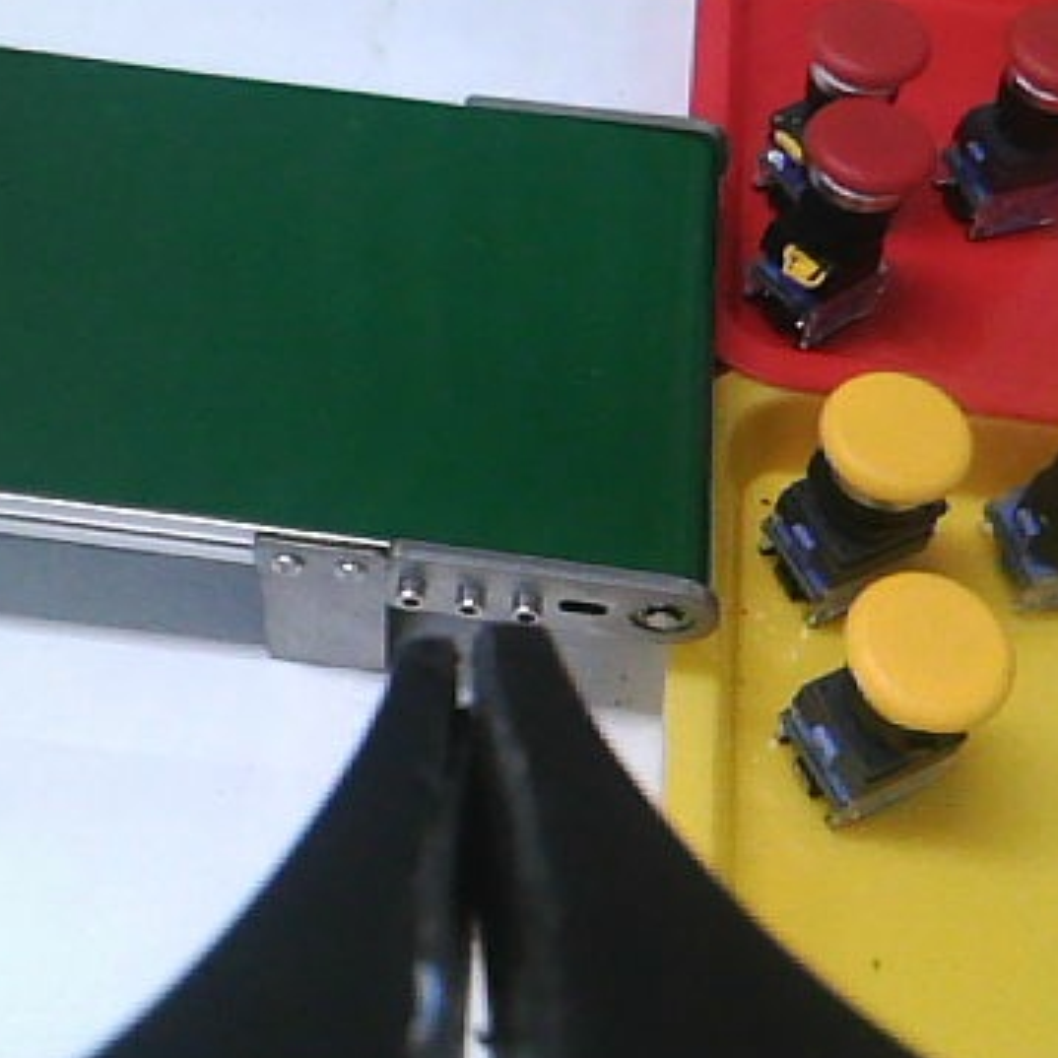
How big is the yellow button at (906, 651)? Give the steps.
Physical size ≈ 3.7 cm
Edge pixels: (846, 651), (1012, 651)
Size in pixels = 1012 - 846 = 166 px
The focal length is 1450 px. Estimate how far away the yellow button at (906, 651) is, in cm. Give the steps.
Depth = focal length * physical size / size in pixels = 1450 * 3.7 / 166 = 32.3 cm
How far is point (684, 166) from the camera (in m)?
0.428
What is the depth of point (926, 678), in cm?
32.9
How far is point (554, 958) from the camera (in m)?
0.071
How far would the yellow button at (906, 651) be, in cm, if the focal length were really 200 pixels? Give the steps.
Depth = focal length * physical size / size in pixels = 200 * 3.7 / 166 = 4.5 cm
